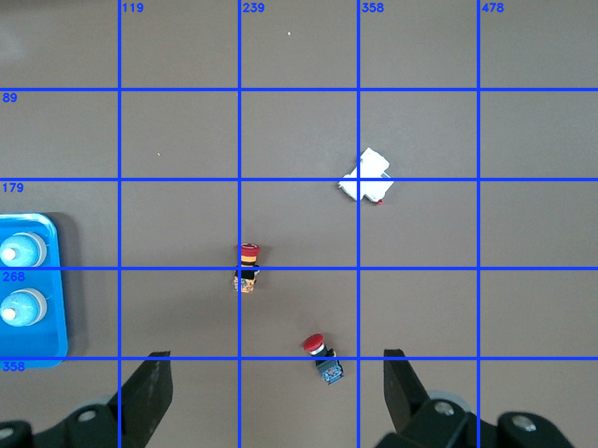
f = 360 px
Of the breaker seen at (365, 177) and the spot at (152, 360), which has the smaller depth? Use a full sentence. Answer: Of the two, the breaker seen at (365, 177) and the spot at (152, 360), the one nearest the camera is the spot at (152, 360).
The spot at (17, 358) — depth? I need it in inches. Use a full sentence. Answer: The depth of the spot at (17, 358) is 24.2 in.
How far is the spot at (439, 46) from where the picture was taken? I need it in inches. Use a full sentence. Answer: The z-distance from the camera to the spot at (439, 46) is 23.0 in.
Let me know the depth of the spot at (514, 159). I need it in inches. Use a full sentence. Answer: Looking through the camera, the spot at (514, 159) is about 23.4 in away.
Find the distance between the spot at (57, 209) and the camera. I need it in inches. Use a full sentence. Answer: Measured from the camera, the spot at (57, 209) is 24.3 in away.
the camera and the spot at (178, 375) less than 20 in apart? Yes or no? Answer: No.
